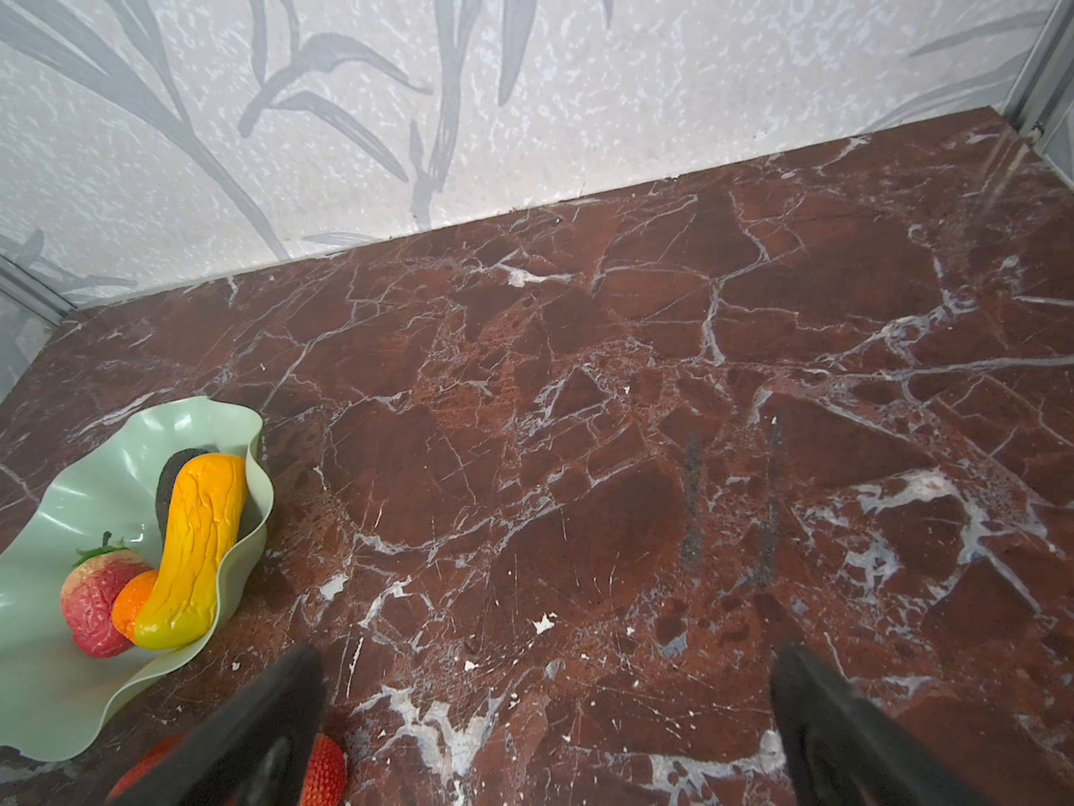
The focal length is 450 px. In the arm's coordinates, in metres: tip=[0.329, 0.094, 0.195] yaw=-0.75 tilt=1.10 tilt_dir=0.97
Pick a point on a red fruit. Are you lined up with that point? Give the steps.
Red fruit: at (91, 586)
Spot straight below the gripper: (632, 715)
Offset right in the image ≈ -0.361 m
Offset up in the image ≈ 0.075 m
Image right, in the arm's axes = (cos(yaw), sin(yaw)) = (cos(-0.75), sin(-0.75)) = (0.732, -0.682)
Image up, in the arm's axes = (-sin(yaw), cos(yaw)) = (0.682, 0.732)
Move = offset right · image right + offset up · image up = -0.361 · (0.732, -0.682) + 0.075 · (0.682, 0.732) = (-0.213, 0.301) m
Target = tip + move = (0.329, 0.094) + (-0.213, 0.301) = (0.116, 0.395) m
Distance to move = √((-0.213)² + 0.301²) = 0.369 m
Lined up (within 0.02 m)? 0.369 ≥ 0.02, so no
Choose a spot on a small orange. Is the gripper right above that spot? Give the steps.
Small orange: at (136, 592)
Spot straight below the gripper: (632, 715)
Offset right in the image ≈ -0.317 m
Offset up in the image ≈ 0.069 m
Image right, in the arm's axes = (cos(yaw), sin(yaw)) = (cos(-0.75), sin(-0.75)) = (0.732, -0.682)
Image up, in the arm's axes = (-sin(yaw), cos(yaw)) = (0.682, 0.732)
Move = offset right · image right + offset up · image up = -0.317 · (0.732, -0.682) + 0.069 · (0.682, 0.732) = (-0.185, 0.267) m
Target = tip + move = (0.329, 0.094) + (-0.185, 0.267) = (0.144, 0.361) m
Distance to move = √((-0.185)² + 0.267²) = 0.325 m
Lined up (within 0.02 m)? 0.325 ≥ 0.02, so no
